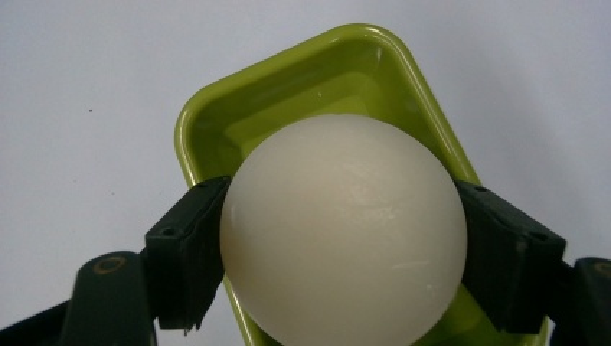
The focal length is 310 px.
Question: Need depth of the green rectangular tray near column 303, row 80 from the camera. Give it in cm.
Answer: roughly 12.4 cm

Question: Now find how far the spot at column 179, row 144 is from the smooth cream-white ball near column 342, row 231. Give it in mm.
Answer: roughly 74 mm

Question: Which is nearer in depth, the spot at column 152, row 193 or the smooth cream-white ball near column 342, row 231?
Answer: the smooth cream-white ball near column 342, row 231

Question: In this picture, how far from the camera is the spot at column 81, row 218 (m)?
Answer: roughly 0.153 m

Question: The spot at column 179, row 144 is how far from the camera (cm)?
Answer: roughly 11.4 cm

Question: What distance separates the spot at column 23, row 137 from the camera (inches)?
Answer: roughly 6.4 in

